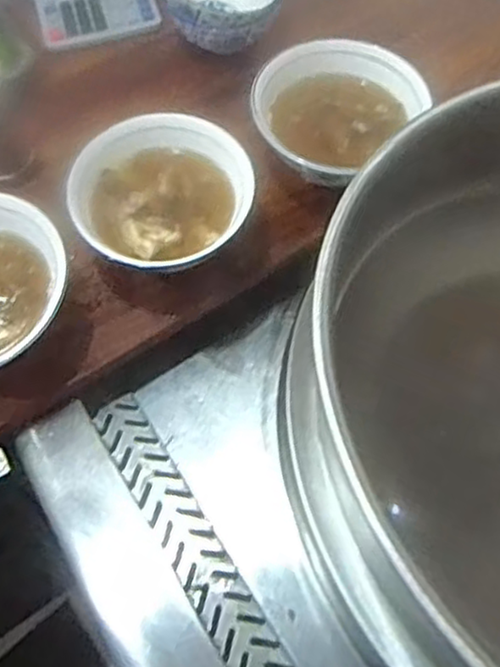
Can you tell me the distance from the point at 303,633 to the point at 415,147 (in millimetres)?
432

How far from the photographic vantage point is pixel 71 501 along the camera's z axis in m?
0.650

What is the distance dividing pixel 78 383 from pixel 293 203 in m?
0.297

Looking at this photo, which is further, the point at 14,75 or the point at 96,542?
the point at 14,75

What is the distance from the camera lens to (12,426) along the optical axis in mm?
649

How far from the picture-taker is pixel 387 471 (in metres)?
0.773

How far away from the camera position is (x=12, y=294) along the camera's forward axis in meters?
0.624

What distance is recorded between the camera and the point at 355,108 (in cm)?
71.6

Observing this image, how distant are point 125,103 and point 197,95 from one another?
3.54 inches

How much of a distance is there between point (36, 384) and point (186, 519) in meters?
0.188

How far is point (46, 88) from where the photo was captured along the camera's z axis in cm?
75.7

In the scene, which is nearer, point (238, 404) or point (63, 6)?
point (238, 404)

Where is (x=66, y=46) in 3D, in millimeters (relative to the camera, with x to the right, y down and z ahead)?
(-234, -366, 795)

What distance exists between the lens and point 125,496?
0.665 meters

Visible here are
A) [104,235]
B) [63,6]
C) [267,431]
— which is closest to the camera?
[104,235]

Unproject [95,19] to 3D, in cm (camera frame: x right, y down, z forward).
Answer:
(-20.5, -41.6, 82.5)

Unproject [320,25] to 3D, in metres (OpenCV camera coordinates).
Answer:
(0.094, -0.401, 0.838)

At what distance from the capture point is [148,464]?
69.7 cm

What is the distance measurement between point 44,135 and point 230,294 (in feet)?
0.940

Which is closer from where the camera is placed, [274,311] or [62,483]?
[62,483]

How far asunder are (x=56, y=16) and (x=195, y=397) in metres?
0.523

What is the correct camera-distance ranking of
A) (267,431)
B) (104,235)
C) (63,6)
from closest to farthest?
(104,235) → (267,431) → (63,6)

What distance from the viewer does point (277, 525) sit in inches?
26.84
